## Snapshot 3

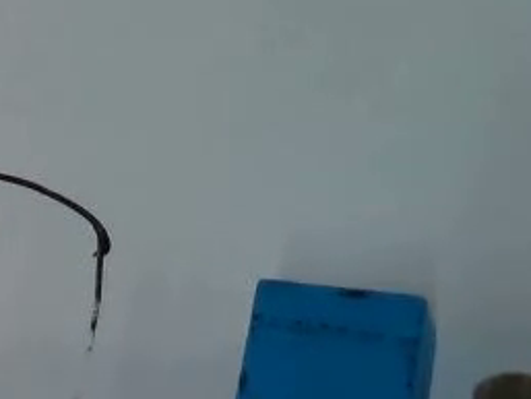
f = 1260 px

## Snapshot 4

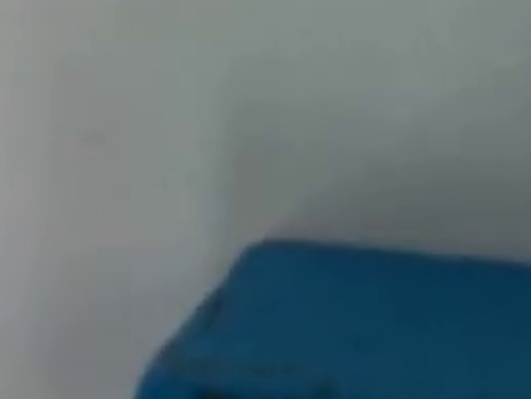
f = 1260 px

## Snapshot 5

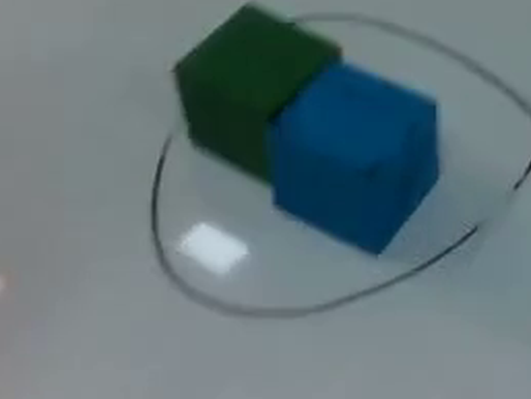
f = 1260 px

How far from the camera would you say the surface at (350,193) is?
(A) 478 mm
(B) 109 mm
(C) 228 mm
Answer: A
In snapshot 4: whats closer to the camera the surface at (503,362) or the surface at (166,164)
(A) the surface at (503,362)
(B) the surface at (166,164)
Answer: A
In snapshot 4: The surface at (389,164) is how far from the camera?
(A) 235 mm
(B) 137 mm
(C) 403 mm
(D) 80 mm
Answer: B
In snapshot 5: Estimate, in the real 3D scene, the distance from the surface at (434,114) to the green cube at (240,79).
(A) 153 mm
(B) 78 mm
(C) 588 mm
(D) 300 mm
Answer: B
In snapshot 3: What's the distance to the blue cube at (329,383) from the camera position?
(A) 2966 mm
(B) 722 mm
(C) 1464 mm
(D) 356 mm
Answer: D
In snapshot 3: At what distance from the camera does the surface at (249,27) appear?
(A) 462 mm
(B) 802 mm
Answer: A
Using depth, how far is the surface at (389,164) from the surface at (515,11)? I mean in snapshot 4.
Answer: 21 mm
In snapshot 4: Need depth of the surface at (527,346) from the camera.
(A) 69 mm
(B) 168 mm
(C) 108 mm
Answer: C
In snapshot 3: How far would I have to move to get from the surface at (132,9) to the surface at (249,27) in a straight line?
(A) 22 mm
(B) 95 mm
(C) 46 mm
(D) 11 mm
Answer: C
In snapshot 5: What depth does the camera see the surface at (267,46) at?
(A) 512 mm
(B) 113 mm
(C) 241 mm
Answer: A
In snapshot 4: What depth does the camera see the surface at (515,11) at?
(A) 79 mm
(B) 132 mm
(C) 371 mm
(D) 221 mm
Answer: B
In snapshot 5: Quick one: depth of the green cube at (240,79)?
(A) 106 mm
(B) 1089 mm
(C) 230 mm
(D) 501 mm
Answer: D
